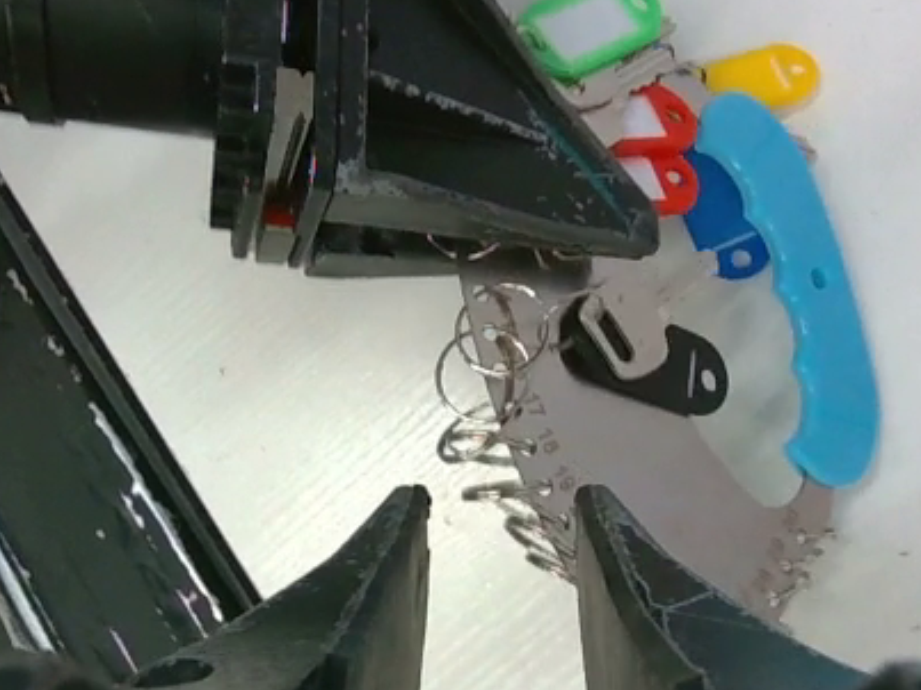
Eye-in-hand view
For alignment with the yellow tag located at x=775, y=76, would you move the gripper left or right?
right

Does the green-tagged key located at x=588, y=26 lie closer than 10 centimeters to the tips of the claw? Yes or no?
no

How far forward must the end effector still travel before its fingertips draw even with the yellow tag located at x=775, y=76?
16.7 centimeters

